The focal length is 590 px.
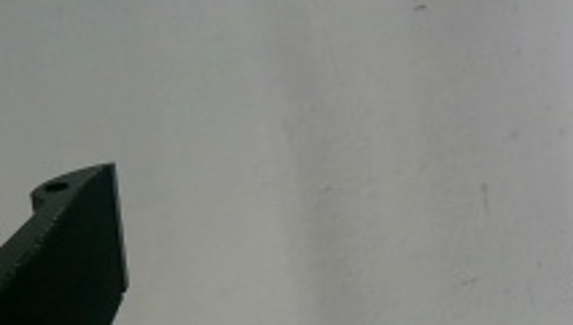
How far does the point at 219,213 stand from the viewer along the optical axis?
26.0cm

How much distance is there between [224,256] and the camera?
263mm

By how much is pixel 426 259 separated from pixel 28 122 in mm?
186

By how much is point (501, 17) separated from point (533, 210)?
0.292 ft

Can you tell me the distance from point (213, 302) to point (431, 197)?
109mm

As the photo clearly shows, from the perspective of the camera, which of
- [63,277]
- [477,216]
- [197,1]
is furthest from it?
[477,216]

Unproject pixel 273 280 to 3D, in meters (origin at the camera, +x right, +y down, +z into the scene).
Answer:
(-0.006, 0.054, 0.266)

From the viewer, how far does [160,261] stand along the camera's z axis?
262mm

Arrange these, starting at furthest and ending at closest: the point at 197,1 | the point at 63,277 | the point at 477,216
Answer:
the point at 477,216 > the point at 197,1 > the point at 63,277

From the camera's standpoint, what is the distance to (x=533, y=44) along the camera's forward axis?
25.5 centimetres

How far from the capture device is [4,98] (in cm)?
24.7

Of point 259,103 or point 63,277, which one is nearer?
point 63,277

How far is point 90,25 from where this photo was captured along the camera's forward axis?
0.244m

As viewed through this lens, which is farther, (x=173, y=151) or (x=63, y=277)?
(x=173, y=151)

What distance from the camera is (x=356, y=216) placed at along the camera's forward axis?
0.862 feet

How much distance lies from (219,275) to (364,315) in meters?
0.070

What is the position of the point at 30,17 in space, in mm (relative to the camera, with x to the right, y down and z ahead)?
(-106, -61, 242)

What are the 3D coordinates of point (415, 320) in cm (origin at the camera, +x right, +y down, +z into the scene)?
(6.0, 7.4, 27.3)

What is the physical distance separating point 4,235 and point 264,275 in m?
0.116

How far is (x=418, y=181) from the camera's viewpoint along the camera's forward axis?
0.262 m

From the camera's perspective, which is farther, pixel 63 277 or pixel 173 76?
pixel 173 76

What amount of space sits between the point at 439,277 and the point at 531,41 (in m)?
0.114

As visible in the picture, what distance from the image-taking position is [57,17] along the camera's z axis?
0.797 ft
